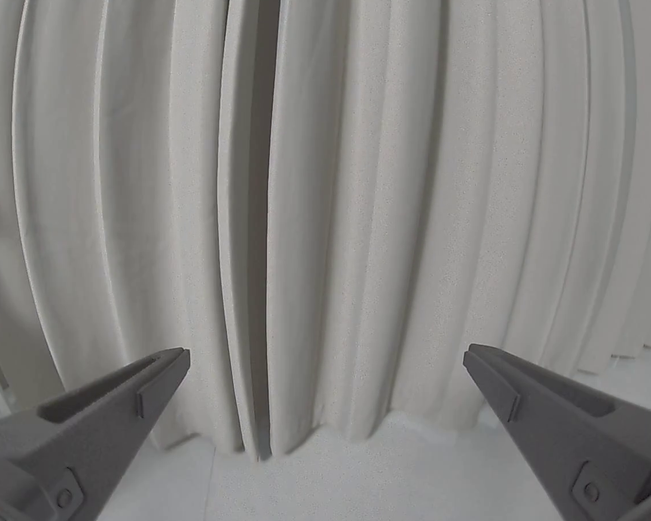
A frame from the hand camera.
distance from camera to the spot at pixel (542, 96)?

40.4 cm

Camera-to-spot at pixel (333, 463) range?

66.3 cm

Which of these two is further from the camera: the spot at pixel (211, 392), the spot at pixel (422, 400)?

The spot at pixel (422, 400)

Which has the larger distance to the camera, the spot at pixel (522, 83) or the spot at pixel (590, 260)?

The spot at pixel (590, 260)

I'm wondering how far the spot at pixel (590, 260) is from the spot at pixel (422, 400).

52.3 cm

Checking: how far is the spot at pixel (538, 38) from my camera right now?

36.6 cm

